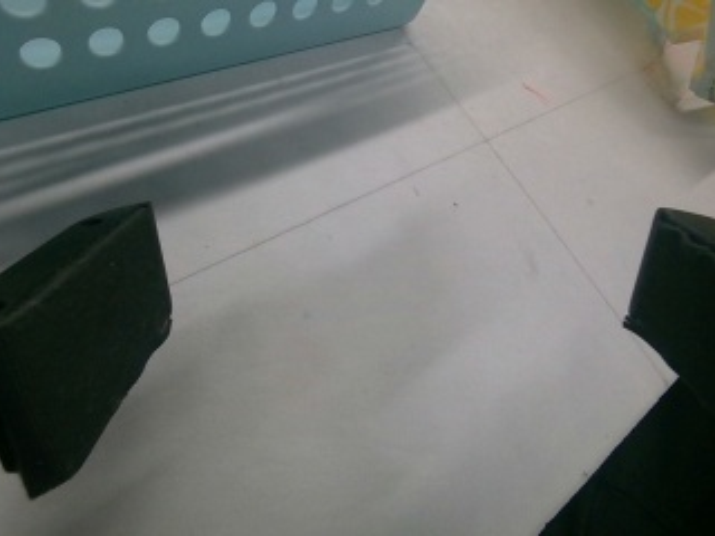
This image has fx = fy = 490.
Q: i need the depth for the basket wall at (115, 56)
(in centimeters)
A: 12.9 cm
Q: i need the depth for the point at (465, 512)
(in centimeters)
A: 12.8 cm
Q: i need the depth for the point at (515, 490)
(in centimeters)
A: 13.4 cm
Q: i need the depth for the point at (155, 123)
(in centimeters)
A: 14.6 cm
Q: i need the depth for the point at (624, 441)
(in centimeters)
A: 15.1 cm
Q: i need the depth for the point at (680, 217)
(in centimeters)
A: 7.7 cm
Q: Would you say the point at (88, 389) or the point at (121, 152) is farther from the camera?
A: the point at (121, 152)
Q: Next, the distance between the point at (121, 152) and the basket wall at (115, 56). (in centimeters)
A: 2.5 cm
